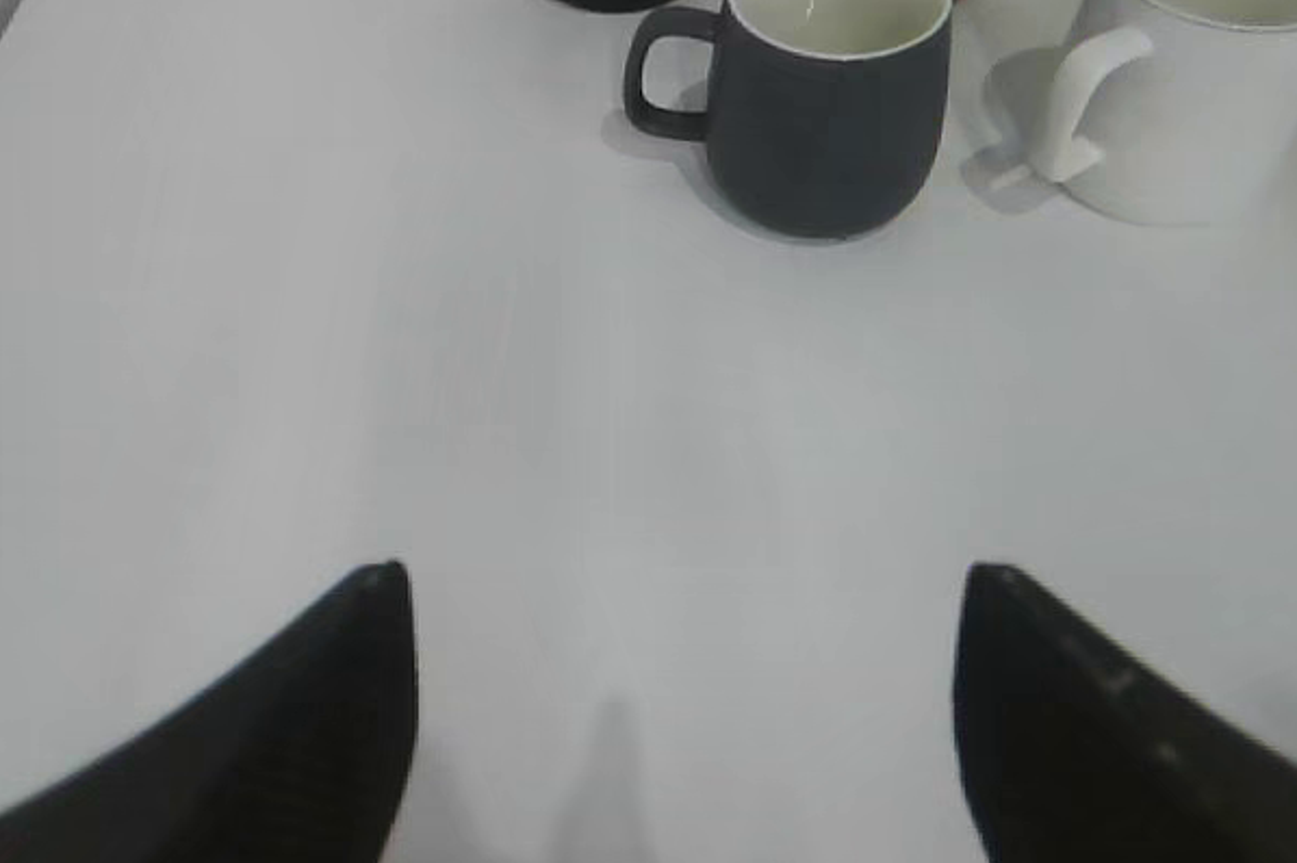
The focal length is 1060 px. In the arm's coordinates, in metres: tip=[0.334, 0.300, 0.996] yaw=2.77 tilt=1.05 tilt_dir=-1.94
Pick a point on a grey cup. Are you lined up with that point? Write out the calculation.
Grey cup: pixel (818, 76)
Where the gripper would land if it went straight down: below the picture
Offset right in the picture ≈ 0.048 m
Offset up in the picture ≈ 0.238 m
Picture right, in the arm's axes = (cos(yaw), sin(yaw)) = (cos(2.77), sin(2.77)) = (-0.932, 0.363)
Picture up, in the arm's axes = (-sin(yaw), cos(yaw)) = (-0.363, -0.932)
Move = offset right × picture right + offset up × picture up = 0.048 × (-0.932, 0.363) + 0.238 × (-0.363, -0.932) = (-0.131, -0.204) m
Target = tip + move = (0.334, 0.300) + (-0.131, -0.204) = (0.203, 0.096) m
Distance to move = √((-0.131)² + (-0.204)²) = 0.242 m
Lined up (within 0.02 m)? 0.242 ≥ 0.02, so no
